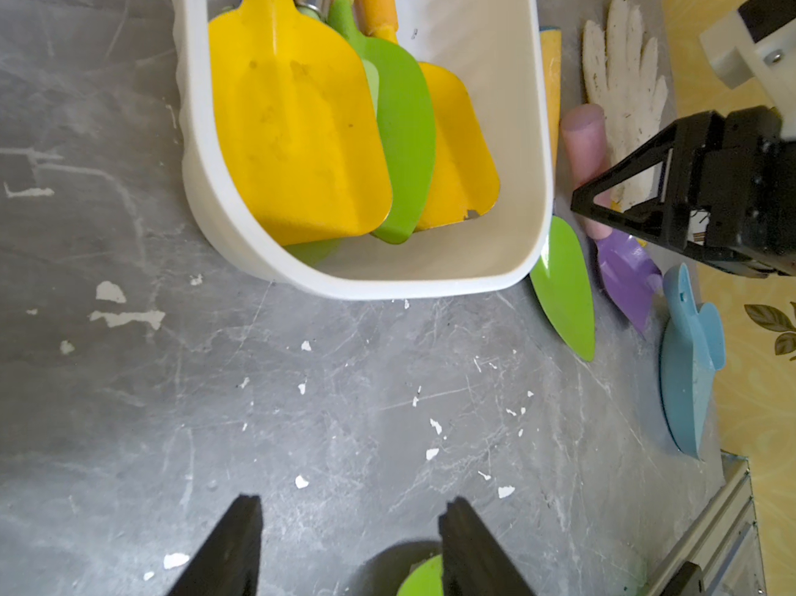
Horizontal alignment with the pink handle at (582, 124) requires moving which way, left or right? Right
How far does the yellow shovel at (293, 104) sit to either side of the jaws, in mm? 19 mm left
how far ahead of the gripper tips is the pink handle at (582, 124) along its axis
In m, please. Approx. 0.258 m
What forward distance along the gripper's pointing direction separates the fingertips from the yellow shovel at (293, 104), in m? Approx. 0.118 m
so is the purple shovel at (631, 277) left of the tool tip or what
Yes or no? No
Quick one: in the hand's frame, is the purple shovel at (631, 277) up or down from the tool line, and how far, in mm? 65 mm down
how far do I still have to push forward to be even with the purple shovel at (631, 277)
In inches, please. Approx. 10.2 in
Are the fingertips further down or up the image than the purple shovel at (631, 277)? Down
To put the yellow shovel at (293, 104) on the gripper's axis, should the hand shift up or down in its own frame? Up
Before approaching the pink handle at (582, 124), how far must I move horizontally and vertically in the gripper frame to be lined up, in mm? 178 mm right / 53 mm up
